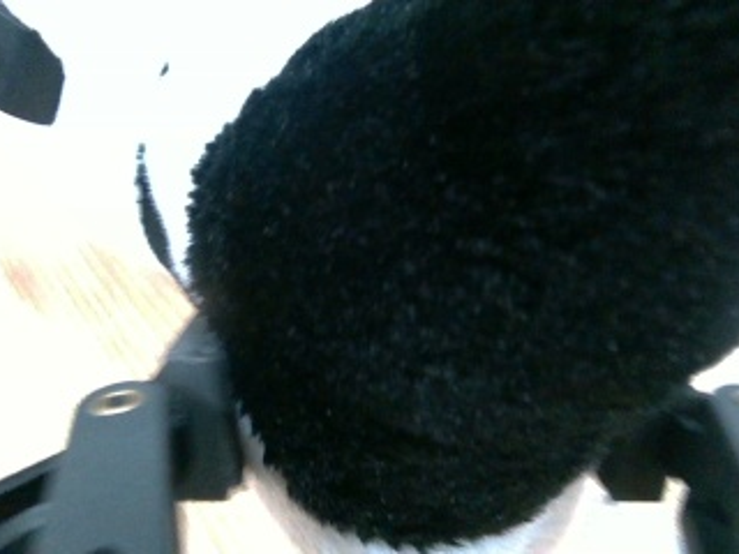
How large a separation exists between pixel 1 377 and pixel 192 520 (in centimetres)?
10.2

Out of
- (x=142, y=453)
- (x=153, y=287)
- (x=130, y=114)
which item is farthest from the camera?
(x=130, y=114)

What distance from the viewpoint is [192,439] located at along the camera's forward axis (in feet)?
0.232

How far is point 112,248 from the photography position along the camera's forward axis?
0.242 meters

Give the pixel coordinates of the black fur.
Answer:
(523,264)

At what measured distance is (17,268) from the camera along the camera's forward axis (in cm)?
23.2

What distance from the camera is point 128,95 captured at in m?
0.339

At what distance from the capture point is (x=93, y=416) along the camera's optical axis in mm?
62

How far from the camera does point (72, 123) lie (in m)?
0.315

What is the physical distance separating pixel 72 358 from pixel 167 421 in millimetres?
166

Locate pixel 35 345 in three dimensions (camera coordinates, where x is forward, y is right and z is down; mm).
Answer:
(204, -137, 28)

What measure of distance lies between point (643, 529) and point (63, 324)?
0.231 m

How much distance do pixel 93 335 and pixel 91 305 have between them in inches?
0.68

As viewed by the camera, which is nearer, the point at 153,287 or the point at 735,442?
the point at 735,442

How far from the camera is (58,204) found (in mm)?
263

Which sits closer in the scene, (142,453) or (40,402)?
(142,453)

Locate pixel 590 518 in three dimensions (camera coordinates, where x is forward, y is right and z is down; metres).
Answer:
(0.161, 0.071, 0.078)

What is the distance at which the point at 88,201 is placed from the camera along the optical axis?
26.4cm
